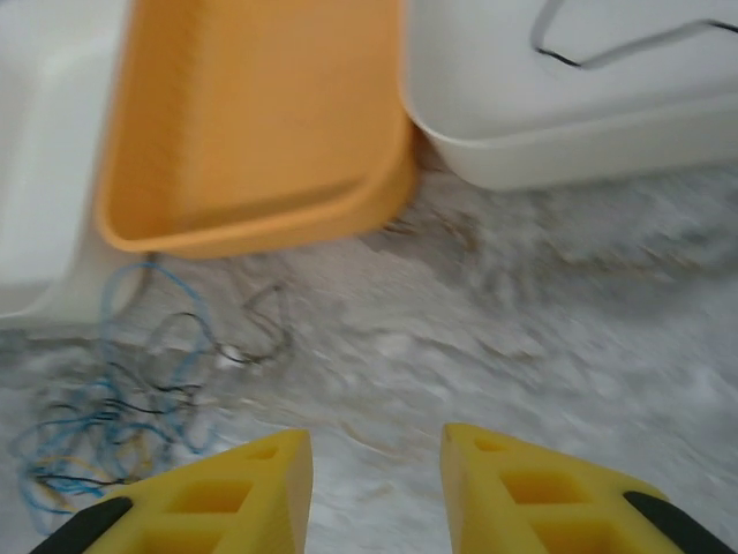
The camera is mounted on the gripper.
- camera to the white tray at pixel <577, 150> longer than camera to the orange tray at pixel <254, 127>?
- no
